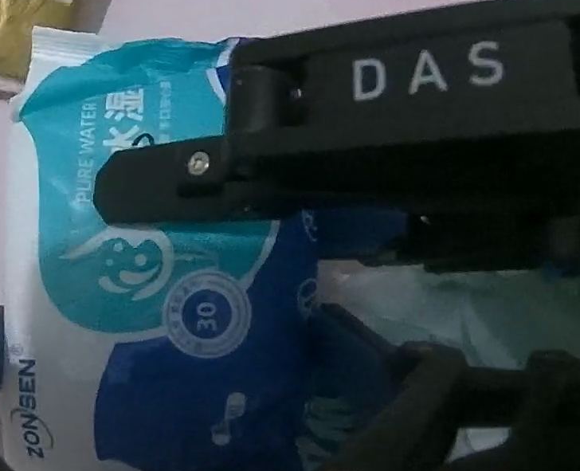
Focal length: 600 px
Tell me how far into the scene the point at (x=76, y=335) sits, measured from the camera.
roughly 12.0 centimetres

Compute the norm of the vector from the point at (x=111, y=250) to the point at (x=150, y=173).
roughly 2.2 centimetres

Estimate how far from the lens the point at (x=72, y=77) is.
roughly 12.8 centimetres

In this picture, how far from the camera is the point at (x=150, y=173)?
roughly 11.1 centimetres

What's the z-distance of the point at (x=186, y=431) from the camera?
roughly 12.6 centimetres

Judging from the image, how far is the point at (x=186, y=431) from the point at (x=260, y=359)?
roughly 2.3 centimetres

